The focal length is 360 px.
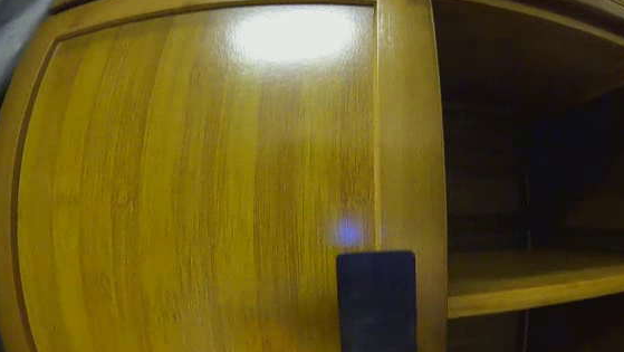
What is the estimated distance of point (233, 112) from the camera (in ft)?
0.52

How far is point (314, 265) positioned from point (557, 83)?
0.33 m

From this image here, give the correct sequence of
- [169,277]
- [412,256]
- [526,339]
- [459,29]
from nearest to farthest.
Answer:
[412,256], [169,277], [459,29], [526,339]

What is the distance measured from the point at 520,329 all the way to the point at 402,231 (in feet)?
1.55

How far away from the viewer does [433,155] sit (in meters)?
0.15

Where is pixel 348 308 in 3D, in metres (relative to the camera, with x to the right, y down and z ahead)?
(0.012, 0.052, 0.115)

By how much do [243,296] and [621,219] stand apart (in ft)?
1.20

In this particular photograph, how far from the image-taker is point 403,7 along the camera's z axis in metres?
0.17

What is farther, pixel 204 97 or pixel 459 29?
pixel 459 29

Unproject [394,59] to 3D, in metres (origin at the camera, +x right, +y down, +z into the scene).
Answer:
(0.037, -0.066, 0.164)

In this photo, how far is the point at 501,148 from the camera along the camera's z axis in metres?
0.49

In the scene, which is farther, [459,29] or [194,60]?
[459,29]

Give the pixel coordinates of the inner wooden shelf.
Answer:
(554, 277)

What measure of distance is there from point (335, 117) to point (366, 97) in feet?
0.06

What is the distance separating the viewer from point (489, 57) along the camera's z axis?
0.896ft

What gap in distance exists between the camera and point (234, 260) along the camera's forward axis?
0.15 meters

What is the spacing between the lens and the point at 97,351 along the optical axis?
13.8cm

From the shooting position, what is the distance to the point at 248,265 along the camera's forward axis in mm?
148
